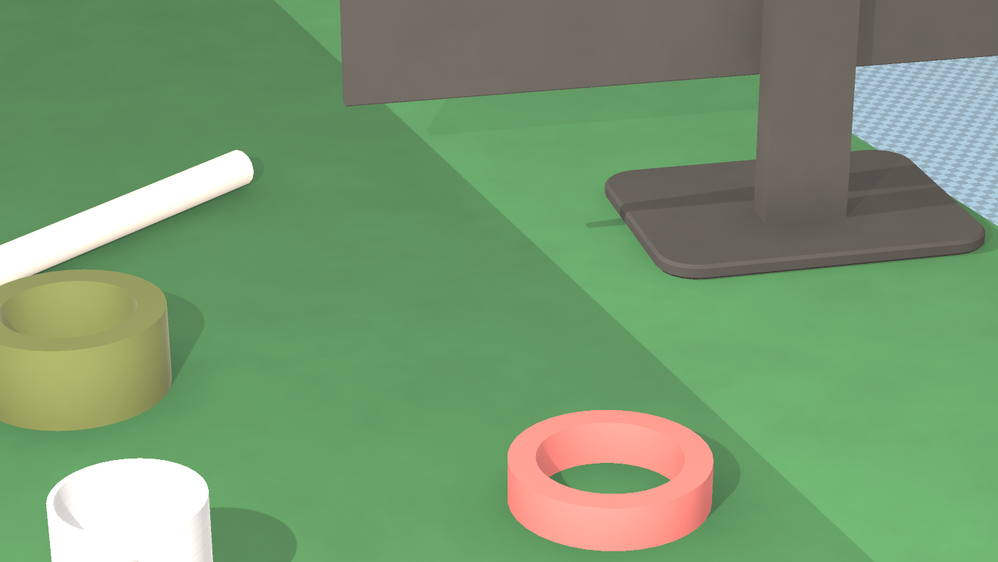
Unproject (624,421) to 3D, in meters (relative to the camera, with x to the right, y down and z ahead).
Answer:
(0.066, 0.074, 1.191)

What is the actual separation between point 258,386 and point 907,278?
1.370 feet

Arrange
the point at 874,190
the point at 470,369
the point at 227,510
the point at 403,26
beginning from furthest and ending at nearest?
the point at 874,190, the point at 403,26, the point at 470,369, the point at 227,510

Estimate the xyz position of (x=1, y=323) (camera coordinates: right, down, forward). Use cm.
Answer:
(-27.3, 2.3, 124.7)

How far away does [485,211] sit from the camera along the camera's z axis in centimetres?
151.9

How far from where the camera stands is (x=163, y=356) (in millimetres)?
1264

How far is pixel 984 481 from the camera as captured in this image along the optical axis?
1.18 metres

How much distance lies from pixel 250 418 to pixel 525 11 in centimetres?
32.6

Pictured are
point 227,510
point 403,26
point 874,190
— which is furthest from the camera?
point 874,190

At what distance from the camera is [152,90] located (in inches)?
68.62

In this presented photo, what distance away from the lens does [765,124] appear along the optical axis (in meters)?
1.45

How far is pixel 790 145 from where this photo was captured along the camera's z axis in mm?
1452

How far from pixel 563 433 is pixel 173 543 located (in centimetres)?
27.2

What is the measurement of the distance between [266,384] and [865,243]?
1.326 ft

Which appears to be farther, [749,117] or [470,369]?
[749,117]

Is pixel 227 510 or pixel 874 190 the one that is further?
pixel 874 190

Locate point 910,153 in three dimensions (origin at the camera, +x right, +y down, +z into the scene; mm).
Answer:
(654, -202, 3611)

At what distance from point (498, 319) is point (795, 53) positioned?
25.8cm

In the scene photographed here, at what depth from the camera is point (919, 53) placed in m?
1.48

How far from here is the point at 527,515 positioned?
1.13 meters

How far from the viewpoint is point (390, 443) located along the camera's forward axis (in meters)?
1.22

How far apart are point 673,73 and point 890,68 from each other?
2624mm

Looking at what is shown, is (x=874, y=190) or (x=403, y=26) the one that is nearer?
(x=403, y=26)
